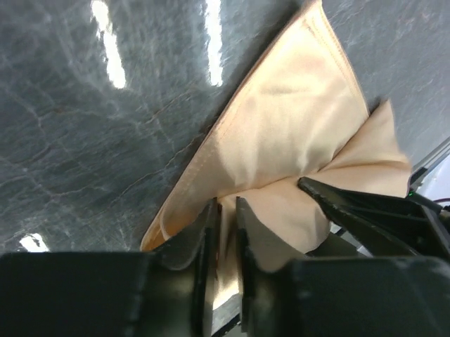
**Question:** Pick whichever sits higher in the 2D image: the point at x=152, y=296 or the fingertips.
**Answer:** the fingertips

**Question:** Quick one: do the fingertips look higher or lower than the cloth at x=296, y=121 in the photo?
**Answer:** lower

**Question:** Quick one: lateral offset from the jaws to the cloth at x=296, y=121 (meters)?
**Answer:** right 0.043

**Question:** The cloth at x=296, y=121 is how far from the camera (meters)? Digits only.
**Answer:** 0.168

